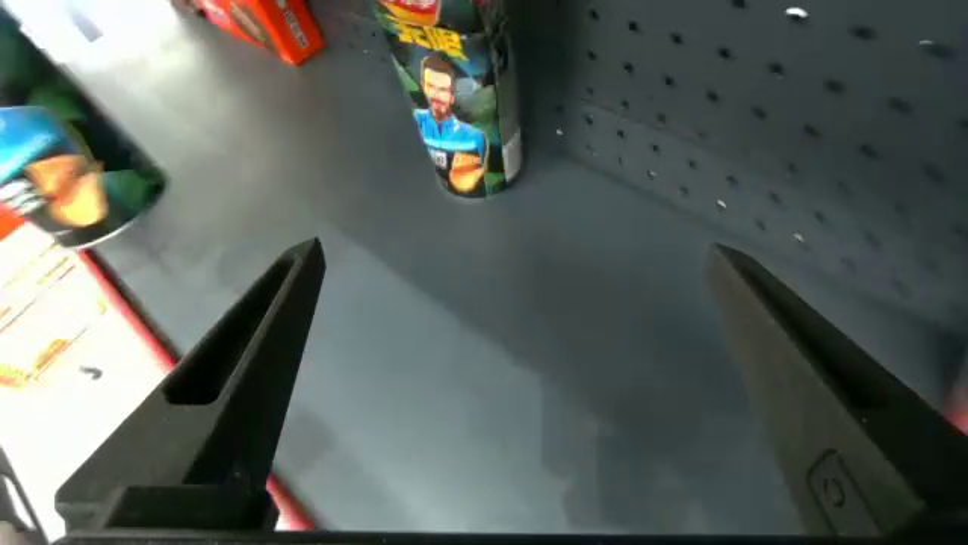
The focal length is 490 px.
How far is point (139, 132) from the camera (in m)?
0.483
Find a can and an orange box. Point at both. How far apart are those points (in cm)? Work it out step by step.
Can: pixel (448, 38), depth ≈ 25.8 cm
Orange box: pixel (274, 23), depth ≈ 45.0 cm
Gap across the image ≈ 20.3 cm
Depth gap = 45.0 − 25.8 = 19.2 cm
Total distance = √(gap across the image² + depth gap²) = √(20.3² + 19.2²) = 27.9 cm
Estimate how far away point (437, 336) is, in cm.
31.3
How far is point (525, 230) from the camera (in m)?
0.342
